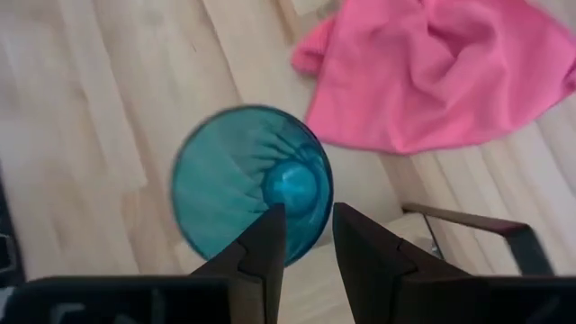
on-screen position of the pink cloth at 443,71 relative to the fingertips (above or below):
Above.
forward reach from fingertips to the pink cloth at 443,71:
18.3 centimeters.
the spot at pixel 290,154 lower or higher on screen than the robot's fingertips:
Higher.
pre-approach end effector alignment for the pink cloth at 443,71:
Right: 13.4 centimeters, then up: 4.2 centimeters.
